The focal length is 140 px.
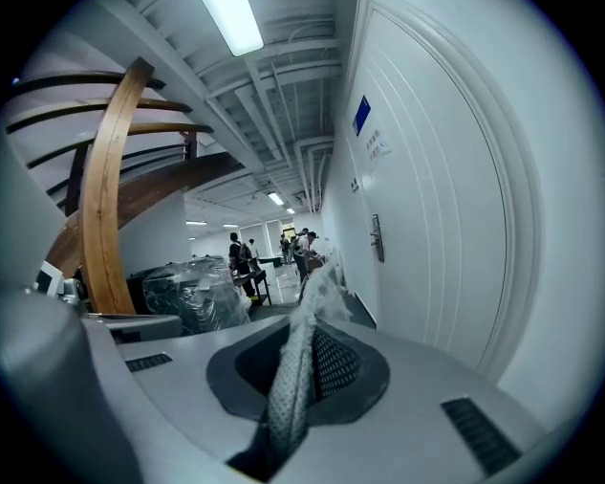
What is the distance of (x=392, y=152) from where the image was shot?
562mm

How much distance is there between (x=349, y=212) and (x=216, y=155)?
1.64 meters

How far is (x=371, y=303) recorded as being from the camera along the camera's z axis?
1.32 meters

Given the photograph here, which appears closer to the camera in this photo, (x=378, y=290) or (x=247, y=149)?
(x=378, y=290)

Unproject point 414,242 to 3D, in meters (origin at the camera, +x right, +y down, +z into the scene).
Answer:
(0.512, 0.001, 0.563)

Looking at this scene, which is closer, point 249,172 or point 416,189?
point 416,189

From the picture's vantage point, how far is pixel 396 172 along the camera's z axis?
0.59 metres

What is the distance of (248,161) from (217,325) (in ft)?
6.70

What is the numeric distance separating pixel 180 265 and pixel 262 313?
1563 mm

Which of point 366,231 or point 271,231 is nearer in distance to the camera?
point 366,231

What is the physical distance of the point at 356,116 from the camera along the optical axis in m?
0.76

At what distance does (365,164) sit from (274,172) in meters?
1.84

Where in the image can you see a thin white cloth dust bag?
[300,343]

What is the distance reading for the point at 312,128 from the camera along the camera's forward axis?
5.162ft

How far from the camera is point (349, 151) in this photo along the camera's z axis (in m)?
1.12

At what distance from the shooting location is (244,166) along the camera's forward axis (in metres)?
2.01

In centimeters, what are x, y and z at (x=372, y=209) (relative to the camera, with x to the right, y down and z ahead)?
(50.0, -23.1, 96.3)

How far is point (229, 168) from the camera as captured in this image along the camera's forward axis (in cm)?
198.0
